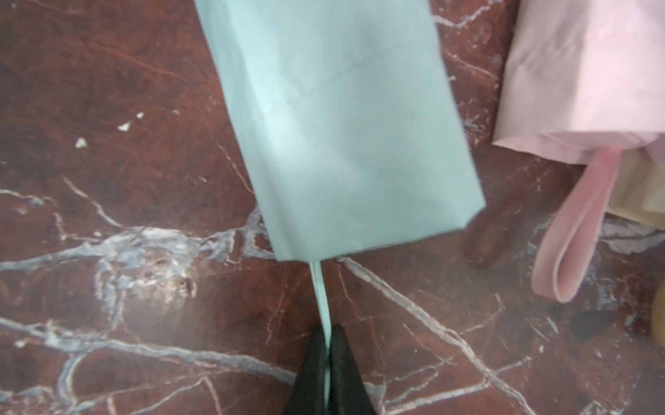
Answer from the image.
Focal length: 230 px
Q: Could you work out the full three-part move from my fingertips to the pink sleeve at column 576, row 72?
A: To land the fingertips on the pink sleeve at column 576, row 72, translate the gripper 8.2 cm right, 9.0 cm up and 2.5 cm forward.
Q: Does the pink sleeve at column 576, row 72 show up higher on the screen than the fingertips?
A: Yes.
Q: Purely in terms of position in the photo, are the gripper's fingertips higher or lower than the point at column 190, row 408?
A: The gripper's fingertips are higher in the photo.
